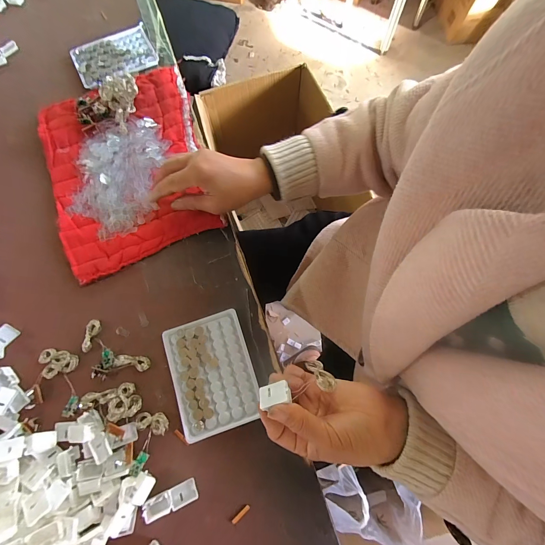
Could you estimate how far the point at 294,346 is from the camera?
1018 millimetres

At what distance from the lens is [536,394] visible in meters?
0.161

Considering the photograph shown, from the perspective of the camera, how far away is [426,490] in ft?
0.771

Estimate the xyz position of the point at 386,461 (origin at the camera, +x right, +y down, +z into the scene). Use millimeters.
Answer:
(99, 165, 236)

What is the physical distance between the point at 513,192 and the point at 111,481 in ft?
1.441

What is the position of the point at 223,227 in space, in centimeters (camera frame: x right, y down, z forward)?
(-6.9, -6.3, 37.7)

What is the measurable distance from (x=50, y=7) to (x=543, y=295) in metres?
0.857

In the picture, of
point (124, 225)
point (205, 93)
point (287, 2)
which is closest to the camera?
point (124, 225)

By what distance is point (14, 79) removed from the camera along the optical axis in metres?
0.463

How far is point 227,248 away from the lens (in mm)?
371

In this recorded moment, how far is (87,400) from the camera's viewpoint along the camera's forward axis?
314mm

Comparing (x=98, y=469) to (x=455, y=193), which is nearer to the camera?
(x=455, y=193)

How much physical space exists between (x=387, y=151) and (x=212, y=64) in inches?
27.58

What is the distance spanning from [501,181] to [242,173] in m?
0.243

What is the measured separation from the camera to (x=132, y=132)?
1.358ft

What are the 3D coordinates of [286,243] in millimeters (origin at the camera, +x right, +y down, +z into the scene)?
(28, -58, 547)

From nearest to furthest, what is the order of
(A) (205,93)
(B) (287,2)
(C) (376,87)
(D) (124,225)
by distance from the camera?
(D) (124,225) → (A) (205,93) → (C) (376,87) → (B) (287,2)

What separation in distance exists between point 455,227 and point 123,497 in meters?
0.389

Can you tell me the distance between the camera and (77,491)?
11.25 inches

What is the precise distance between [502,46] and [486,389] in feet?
0.711

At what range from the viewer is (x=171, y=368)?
32.9cm

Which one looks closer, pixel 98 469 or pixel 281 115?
pixel 98 469

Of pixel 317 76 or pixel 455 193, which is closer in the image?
pixel 455 193
